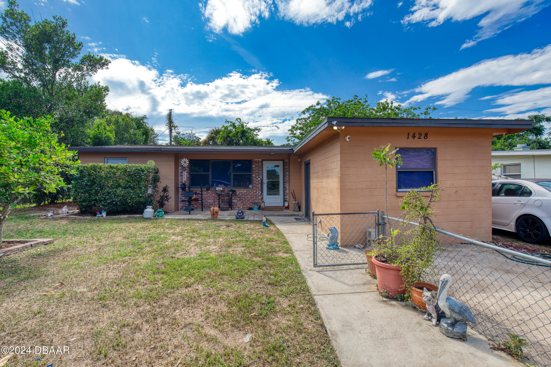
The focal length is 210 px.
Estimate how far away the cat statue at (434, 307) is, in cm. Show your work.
Endpoints: (424, 287), (438, 321)
Physical size ≈ 36.2 cm
Size in pixels = √((438 - 424)² + (321 - 287)²) = 37 px
Depth = focal length × physical size / size in pixels = 210 × 36.2 / 37 = 205.5 cm
